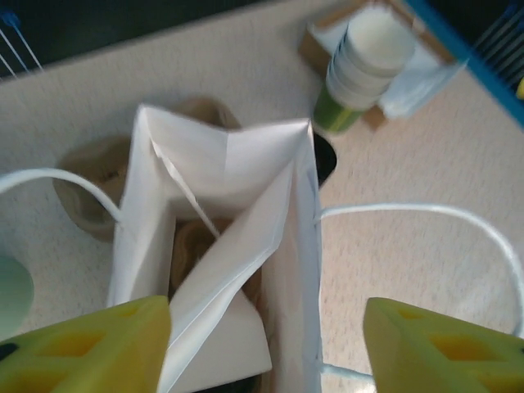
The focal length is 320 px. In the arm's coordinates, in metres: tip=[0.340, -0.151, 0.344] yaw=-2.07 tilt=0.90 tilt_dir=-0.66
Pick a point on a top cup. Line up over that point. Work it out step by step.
Top cup: pixel (379, 44)
Going straight down, the gripper lands at: (221, 327)
Error right in the picture ≈ 0.170 m
Error up in the picture ≈ 0.319 m
Picture right, in the arm's axes = (cos(yaw), sin(yaw)) = (cos(-2.07), sin(-2.07)) = (-0.479, -0.878)
Picture up, in the arm's axes = (-sin(yaw), cos(yaw)) = (0.878, -0.479)
Move = error right × picture right + error up × picture up = 0.170 × (-0.479, -0.878) + 0.319 × (0.878, -0.479) = (0.199, -0.302) m
Goal = tip + move = (0.340, -0.151) + (0.199, -0.302) = (0.539, -0.453) m
Length of the move = √(0.199² + (-0.302)²) = 0.362 m
Lined up already (within 0.02 m)? 0.362 ≥ 0.02, so no
